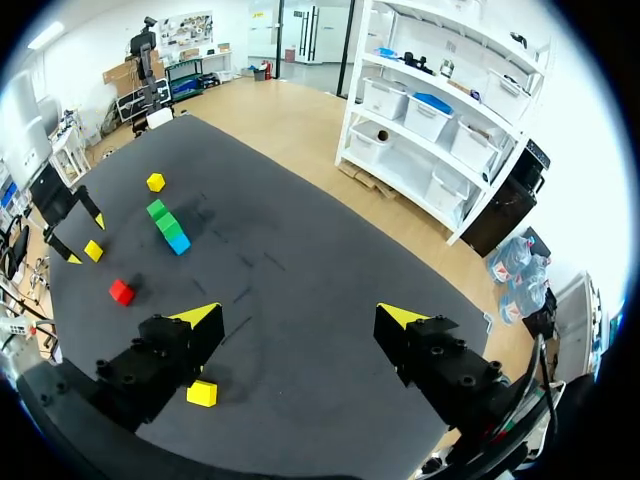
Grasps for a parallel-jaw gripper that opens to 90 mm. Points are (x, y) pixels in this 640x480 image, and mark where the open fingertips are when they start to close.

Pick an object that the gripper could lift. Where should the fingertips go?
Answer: [[148, 195], [166, 176]]

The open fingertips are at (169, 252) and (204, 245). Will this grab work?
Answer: No

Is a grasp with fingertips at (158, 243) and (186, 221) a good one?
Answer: Yes

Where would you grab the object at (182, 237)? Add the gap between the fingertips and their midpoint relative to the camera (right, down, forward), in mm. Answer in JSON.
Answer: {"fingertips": [[162, 243], [185, 225]], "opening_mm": 52, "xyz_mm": [-221, 2, 301]}

